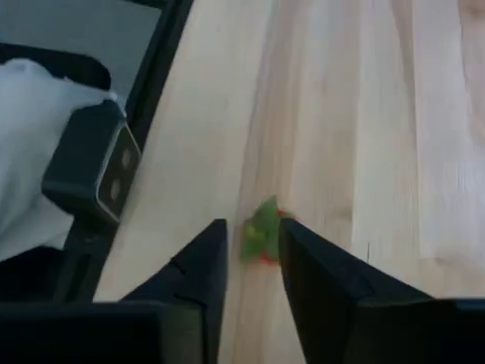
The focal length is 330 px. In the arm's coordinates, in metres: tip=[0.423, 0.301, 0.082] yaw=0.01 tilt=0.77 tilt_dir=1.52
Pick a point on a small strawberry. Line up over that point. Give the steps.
Small strawberry: pixel (263, 235)
Where the gripper would land: (238, 273)
Error right in the picture ≈ 0.015 m
Error up in the picture ≈ 0.022 m
Picture right, in the arm's axes = (cos(yaw), sin(yaw)) = (cos(0.01), sin(0.01)) = (1.000, 0.010)
Picture up, in the arm's axes = (-sin(yaw), cos(yaw)) = (-0.010, 1.000)
Move = error right × picture right + error up × picture up = 0.015 × (1.000, 0.010) + 0.022 × (-0.010, 1.000) = (0.015, 0.022) m
Target = tip + move = (0.423, 0.301) + (0.015, 0.022) = (0.438, 0.323) m
Distance to move = √(0.015² + 0.022²) = 0.027 m
Lined up already (within 0.02 m)? 0.027 ≥ 0.02, so no
